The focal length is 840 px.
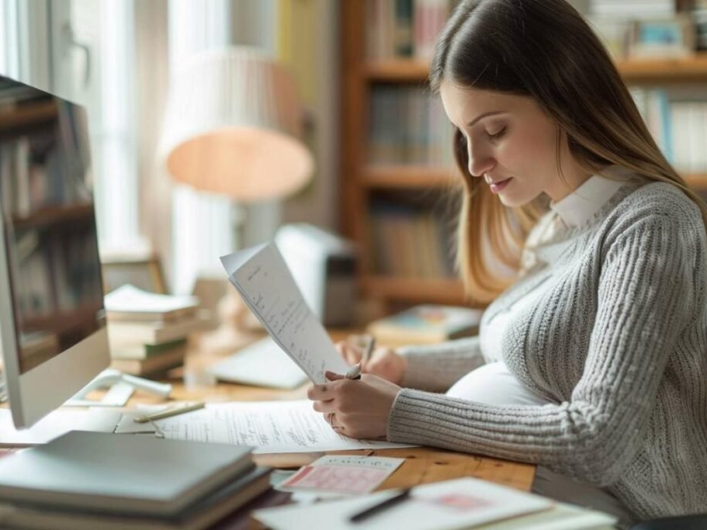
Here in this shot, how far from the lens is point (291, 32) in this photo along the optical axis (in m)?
2.59

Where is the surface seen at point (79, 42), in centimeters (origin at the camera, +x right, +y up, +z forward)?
(-55, 45, 170)

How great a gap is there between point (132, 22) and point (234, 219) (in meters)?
0.68

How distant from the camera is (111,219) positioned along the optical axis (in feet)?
6.86

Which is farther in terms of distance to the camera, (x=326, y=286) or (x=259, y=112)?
(x=326, y=286)

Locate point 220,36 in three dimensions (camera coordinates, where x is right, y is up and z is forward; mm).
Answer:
(-384, 658, 2414)

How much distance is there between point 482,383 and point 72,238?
21.9 inches

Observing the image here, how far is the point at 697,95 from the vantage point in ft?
8.65

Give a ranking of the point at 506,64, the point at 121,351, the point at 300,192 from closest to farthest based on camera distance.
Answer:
1. the point at 506,64
2. the point at 121,351
3. the point at 300,192

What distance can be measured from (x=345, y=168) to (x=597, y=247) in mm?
1821

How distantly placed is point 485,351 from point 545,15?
519 mm

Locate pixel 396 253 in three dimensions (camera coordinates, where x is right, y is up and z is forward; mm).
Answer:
(143, 39, 2810)

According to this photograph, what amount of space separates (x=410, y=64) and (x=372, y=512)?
213cm

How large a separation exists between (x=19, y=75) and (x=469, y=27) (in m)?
0.86

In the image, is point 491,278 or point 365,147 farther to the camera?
point 365,147

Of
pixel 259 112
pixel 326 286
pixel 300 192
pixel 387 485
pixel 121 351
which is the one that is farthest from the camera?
pixel 300 192

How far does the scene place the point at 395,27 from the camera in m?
2.70

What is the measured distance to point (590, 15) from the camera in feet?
8.25

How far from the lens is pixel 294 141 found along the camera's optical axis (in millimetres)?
1845

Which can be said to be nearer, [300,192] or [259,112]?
[259,112]

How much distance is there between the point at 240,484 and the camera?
30.0 inches

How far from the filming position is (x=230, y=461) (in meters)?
0.76

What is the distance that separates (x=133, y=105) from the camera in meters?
2.07
